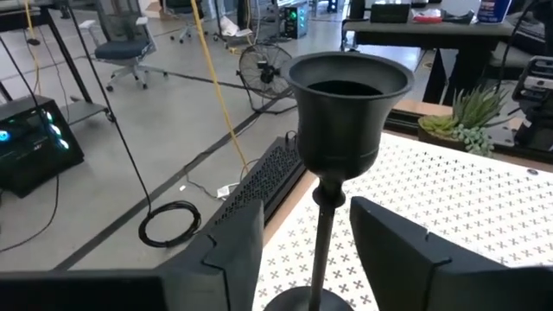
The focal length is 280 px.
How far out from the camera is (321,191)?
0.323 ft

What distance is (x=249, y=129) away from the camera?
7.640 feet

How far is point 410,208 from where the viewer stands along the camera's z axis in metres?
0.26

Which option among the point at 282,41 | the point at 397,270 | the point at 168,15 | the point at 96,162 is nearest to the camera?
the point at 397,270

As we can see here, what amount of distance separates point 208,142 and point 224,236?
86.32 inches

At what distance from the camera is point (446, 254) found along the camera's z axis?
0.06 metres

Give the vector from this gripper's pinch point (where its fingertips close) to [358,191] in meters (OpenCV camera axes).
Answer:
(0.068, 0.013, 0.167)

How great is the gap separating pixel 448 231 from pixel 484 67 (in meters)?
0.81

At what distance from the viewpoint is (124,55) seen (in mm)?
2954

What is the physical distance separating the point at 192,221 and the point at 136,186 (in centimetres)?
56.5

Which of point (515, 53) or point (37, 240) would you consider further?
point (37, 240)

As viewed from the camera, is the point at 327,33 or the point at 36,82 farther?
the point at 327,33

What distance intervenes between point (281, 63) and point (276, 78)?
0.436 feet

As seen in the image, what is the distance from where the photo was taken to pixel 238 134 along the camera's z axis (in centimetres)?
227.2

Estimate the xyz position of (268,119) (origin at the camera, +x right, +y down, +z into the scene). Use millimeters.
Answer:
(-92, -338, 2438)

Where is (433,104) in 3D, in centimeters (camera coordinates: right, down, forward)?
(39.4, -13.7, 70.9)

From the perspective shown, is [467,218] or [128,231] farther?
[128,231]

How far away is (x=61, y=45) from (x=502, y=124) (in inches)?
115.59

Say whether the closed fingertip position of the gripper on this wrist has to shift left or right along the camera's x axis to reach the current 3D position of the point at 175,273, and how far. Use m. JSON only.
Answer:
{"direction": "left", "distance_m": 0.024}

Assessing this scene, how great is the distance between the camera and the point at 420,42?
2.697ft

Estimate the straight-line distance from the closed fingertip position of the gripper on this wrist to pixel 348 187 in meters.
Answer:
0.18

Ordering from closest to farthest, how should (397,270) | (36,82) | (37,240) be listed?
1. (397,270)
2. (37,240)
3. (36,82)

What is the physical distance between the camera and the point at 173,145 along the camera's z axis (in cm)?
216.6

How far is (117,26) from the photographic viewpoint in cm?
307.9

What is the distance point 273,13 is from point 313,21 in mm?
993

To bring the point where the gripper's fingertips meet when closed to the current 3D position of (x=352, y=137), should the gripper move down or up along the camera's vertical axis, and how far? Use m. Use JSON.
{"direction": "up", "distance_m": 0.025}

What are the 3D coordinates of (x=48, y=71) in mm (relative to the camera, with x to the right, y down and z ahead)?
(-2591, -983, 3116)
